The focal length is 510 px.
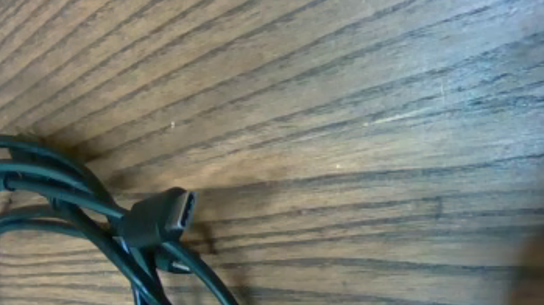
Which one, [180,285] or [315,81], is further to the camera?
[180,285]

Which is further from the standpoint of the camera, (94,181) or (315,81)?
(94,181)

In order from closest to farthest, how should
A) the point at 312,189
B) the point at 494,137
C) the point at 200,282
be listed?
the point at 494,137 → the point at 312,189 → the point at 200,282

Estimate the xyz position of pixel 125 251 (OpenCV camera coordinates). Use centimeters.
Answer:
(-4.4, 3.0, 14.8)

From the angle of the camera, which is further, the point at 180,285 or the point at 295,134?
the point at 180,285

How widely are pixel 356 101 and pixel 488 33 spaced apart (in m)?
0.031

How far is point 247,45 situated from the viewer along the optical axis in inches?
5.37

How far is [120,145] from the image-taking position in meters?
0.166

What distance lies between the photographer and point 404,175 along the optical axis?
119mm

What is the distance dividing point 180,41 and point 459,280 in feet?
0.320

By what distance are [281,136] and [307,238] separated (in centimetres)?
2.8

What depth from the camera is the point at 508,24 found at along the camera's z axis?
0.105m

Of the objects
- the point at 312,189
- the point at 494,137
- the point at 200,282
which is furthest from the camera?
the point at 200,282

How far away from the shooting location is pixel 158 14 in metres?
0.151

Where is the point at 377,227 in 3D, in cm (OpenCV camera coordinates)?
(2.5, 1.8, 12.4)

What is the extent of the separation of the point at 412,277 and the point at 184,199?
6.0 cm

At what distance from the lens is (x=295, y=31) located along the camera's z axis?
0.129m

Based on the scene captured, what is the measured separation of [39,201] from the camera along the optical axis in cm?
19.3

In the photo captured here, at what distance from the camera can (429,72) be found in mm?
114

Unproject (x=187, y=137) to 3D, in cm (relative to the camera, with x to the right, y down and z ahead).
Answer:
(-2.5, -0.4, 15.1)

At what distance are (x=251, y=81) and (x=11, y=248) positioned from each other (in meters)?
0.143

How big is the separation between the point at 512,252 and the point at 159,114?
0.336 ft

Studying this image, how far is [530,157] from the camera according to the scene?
0.106m
